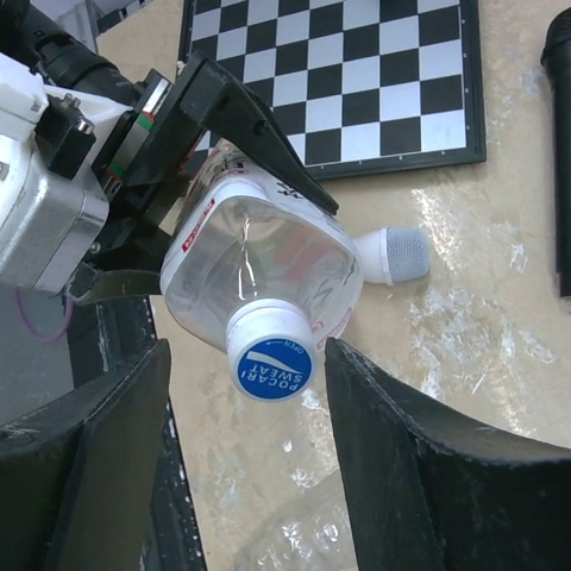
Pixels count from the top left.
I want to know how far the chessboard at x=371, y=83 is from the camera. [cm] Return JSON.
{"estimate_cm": 43.9}
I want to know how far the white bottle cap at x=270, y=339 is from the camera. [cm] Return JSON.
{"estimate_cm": 15.1}
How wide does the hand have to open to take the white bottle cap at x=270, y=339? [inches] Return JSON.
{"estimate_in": 1.1}
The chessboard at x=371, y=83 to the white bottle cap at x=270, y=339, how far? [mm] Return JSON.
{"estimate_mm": 373}
